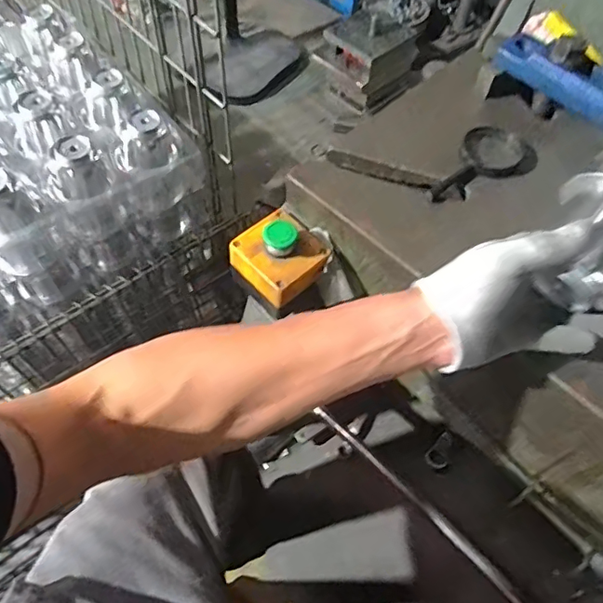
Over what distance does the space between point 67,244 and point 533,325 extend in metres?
0.66

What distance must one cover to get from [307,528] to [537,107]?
0.86 meters

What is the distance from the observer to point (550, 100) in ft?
1.86

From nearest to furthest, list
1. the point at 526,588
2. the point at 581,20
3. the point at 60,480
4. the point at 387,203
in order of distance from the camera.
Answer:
the point at 60,480
the point at 387,203
the point at 581,20
the point at 526,588

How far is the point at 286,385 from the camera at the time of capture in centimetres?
34.8

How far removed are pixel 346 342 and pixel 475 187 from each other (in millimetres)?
269

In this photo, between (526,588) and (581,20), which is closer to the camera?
(581,20)

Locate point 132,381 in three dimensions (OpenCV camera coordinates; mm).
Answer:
(-109, 51, 334)

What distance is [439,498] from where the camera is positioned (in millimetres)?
1087

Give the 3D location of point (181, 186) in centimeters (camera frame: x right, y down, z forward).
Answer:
(-19.3, -18.6, 83.7)

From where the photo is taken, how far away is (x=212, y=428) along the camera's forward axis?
341 millimetres

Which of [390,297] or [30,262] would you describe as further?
[30,262]

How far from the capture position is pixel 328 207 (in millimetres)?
509

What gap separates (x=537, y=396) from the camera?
0.44 m

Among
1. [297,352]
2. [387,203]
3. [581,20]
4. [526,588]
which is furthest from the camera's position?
[526,588]

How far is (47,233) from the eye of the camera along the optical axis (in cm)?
70.7

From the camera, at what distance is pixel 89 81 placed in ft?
2.48

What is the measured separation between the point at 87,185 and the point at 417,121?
449 millimetres

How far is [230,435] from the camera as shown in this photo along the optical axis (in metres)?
0.35

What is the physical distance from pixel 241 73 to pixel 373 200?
131.1cm

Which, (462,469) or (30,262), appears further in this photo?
(462,469)

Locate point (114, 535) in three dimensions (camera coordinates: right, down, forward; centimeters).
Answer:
(-19.0, 23.8, 52.7)

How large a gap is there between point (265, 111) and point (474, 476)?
4.229ft
